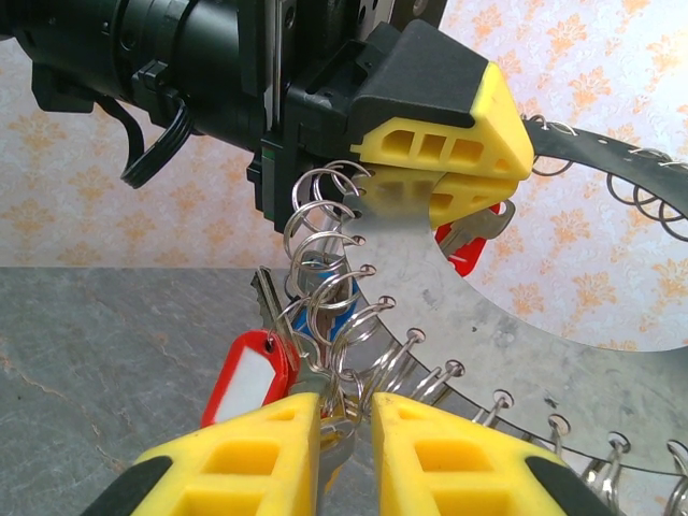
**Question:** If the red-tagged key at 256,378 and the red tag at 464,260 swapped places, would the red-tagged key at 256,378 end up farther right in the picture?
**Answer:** Yes

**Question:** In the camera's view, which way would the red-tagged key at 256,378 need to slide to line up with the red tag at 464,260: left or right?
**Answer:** Right

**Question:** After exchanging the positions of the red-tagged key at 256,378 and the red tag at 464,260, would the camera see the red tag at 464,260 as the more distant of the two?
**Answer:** No

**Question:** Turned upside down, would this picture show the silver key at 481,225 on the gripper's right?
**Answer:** No

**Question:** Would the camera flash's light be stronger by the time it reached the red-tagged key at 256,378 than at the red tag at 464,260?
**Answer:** Yes

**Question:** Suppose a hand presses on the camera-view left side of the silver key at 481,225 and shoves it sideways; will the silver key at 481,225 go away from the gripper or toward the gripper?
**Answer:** Away from the gripper

